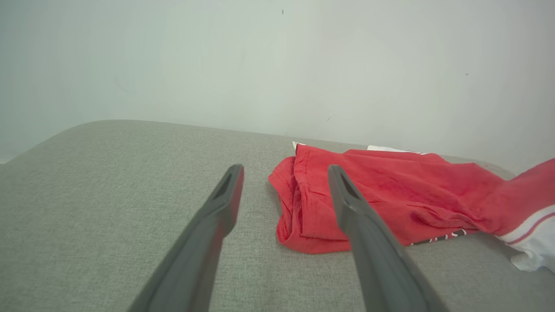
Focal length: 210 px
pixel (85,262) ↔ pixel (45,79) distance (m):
0.627
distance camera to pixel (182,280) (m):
0.057
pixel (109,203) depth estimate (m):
0.224
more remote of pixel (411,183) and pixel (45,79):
pixel (45,79)
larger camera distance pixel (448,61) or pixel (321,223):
pixel (448,61)
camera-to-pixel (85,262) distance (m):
0.172
